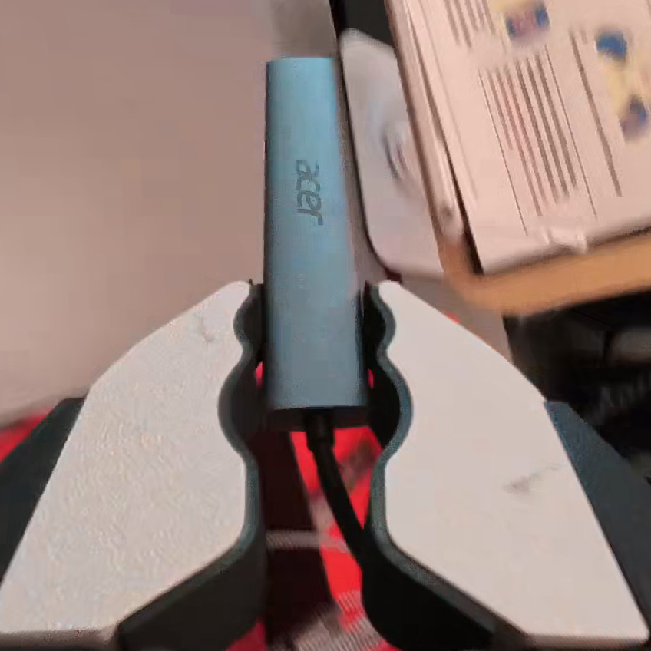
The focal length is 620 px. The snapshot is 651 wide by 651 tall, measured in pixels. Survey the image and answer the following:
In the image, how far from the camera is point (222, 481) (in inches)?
3.14

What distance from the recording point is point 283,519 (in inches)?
13.53

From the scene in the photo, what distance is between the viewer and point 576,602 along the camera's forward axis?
67 millimetres

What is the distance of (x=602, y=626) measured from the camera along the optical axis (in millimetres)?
64

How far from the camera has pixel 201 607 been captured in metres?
0.068

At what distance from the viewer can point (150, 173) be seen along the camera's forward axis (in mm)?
397

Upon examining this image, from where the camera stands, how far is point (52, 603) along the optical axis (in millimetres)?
65

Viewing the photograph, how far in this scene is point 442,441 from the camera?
0.087 metres
